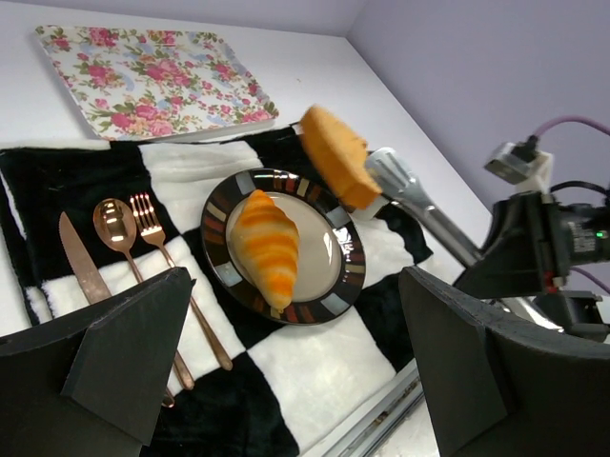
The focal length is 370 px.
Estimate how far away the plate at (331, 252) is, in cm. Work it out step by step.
True size ≈ 22.2 cm
Edge pixels: (204, 206), (362, 286)
Apparent size = sqrt((362 - 204)^2 + (286 - 206)^2) = 177 px
Depth = focal length * true size / apparent size = 370 * 22.2 / 177 = 46.4 cm
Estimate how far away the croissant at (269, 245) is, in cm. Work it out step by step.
True size ≈ 11.0 cm
Edge pixels: (244, 206), (294, 284)
Apparent size = sqrt((294 - 244)^2 + (284 - 206)^2) = 93 px
Depth = focal length * true size / apparent size = 370 * 11.0 / 93 = 43.8 cm
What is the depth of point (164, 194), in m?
0.44
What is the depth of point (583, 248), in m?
0.35
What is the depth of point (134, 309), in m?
0.10
